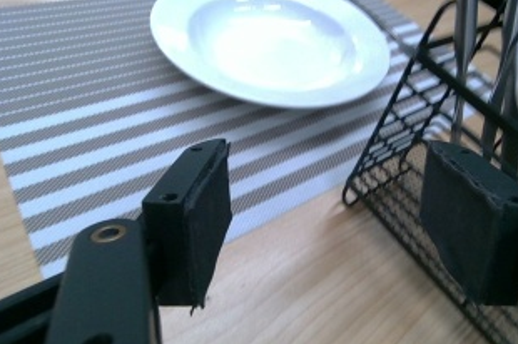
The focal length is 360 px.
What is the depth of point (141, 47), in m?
0.322
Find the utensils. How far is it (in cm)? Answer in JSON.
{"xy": [512, 62], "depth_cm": 19.0}
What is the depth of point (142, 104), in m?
0.278
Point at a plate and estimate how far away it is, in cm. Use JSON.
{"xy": [268, 35], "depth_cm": 36.1}
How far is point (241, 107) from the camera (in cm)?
29.7
